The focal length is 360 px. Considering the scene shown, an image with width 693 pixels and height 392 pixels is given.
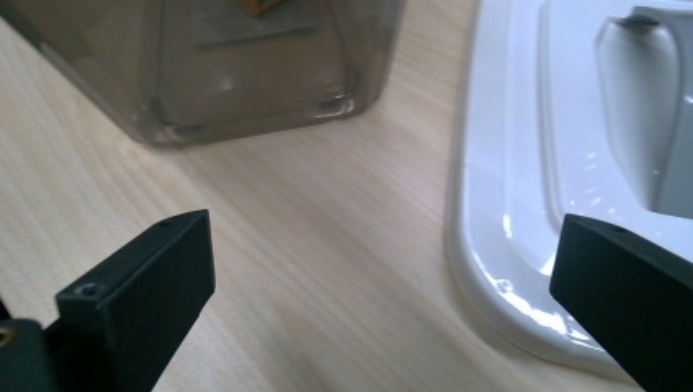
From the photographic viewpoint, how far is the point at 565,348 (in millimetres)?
115

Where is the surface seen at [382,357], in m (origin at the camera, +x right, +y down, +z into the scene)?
(0.013, 0.055, 0.120)

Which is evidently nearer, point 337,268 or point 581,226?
point 581,226

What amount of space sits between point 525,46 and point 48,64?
0.851ft

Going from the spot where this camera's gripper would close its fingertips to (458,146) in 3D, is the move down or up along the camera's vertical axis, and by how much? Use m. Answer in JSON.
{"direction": "up", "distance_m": 0.029}

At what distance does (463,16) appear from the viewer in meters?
0.213

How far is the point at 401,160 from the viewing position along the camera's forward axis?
160 mm

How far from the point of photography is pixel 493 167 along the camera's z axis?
0.479ft

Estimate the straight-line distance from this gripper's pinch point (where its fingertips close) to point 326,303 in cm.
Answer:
4.0

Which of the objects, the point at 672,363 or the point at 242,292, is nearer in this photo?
the point at 672,363

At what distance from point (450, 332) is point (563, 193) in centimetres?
7.4

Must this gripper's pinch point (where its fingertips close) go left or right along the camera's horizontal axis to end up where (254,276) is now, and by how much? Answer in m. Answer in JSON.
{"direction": "left", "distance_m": 0.043}

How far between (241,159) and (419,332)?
4.10 inches

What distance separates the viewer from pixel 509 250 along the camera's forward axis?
0.426ft

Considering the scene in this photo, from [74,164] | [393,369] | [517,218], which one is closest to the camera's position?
[393,369]

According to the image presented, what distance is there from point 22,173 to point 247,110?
0.337 feet

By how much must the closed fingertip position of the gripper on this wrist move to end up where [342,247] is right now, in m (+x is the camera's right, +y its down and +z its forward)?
(-0.010, 0.014, 0.028)

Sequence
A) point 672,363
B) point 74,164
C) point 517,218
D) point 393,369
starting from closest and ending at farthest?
point 672,363 → point 393,369 → point 517,218 → point 74,164

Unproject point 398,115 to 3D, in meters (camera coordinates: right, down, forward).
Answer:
(0.025, -0.039, 0.174)

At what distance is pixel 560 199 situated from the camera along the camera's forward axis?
14.3 centimetres

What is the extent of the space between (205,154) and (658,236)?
0.611 ft

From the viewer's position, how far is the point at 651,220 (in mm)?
134

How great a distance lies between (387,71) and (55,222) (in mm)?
165

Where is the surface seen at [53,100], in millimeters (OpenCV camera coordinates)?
(-149, -48, 179)

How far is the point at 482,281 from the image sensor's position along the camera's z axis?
124 millimetres

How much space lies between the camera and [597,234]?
0.239 ft

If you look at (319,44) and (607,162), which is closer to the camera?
(607,162)
